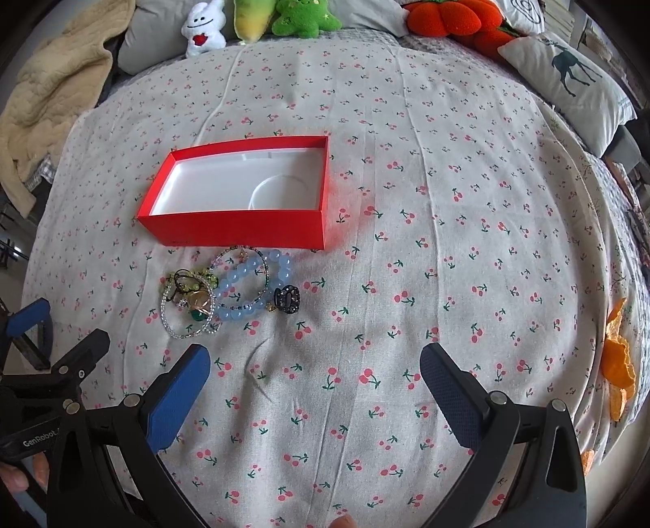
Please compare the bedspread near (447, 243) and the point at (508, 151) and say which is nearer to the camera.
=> the bedspread near (447, 243)
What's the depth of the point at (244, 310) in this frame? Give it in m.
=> 0.213 m
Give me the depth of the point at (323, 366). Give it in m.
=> 0.182 m
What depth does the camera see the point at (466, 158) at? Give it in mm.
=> 262 mm
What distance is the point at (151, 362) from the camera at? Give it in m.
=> 0.192 m
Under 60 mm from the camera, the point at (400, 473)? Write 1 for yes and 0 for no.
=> 0
